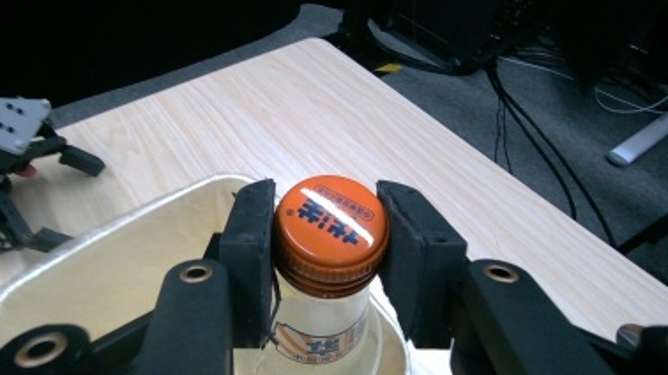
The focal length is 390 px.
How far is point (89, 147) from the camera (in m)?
0.441
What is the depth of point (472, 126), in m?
1.456
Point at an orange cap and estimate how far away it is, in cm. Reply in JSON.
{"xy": [331, 216], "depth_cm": 8.9}
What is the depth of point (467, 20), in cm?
152.8
